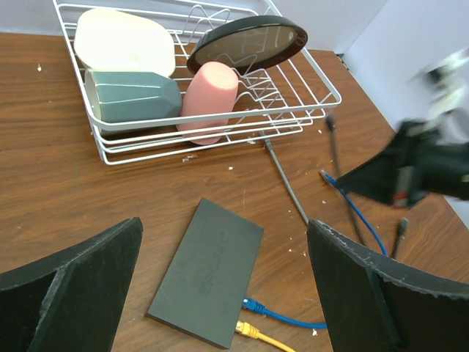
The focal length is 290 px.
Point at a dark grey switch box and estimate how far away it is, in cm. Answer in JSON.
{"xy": [198, 301], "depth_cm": 32.3}
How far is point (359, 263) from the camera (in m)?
0.087
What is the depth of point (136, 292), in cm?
32.5
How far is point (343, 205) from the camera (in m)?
0.530
